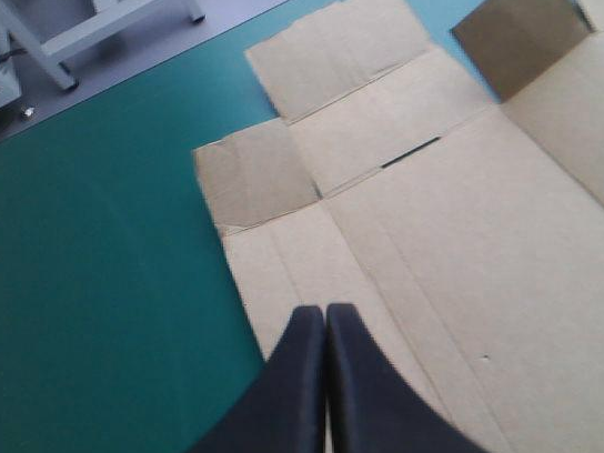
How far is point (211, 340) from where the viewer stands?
17.65 inches

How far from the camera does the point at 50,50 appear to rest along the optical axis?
2.180 meters

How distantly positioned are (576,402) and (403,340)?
0.115 metres

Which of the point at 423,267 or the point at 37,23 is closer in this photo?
the point at 423,267

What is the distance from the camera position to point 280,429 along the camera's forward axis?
0.241 ft

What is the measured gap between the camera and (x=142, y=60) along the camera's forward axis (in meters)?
2.197

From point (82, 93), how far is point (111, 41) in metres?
0.294

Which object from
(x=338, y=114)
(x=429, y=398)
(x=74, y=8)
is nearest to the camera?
(x=429, y=398)

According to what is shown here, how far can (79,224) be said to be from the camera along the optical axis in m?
0.563

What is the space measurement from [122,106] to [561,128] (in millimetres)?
472

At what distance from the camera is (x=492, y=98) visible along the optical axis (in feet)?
1.592

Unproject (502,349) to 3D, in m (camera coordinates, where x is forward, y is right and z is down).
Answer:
(0.377, 0.137, 0.084)

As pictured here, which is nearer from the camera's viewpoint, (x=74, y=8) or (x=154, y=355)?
(x=154, y=355)

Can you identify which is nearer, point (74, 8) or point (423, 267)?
point (423, 267)

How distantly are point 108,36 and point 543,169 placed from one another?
2.127 meters

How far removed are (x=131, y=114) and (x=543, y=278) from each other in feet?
1.540

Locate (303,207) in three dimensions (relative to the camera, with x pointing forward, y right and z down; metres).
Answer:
(0.488, 0.002, -0.017)

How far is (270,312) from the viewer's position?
44.2 cm

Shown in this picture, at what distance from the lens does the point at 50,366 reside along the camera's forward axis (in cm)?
48.2

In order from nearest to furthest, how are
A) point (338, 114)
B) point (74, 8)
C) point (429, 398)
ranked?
point (429, 398), point (338, 114), point (74, 8)

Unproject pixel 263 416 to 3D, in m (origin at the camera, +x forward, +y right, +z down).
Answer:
(0.077, -0.005, 0.026)

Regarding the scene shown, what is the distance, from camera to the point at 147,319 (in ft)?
1.568

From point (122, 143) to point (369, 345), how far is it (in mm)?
565
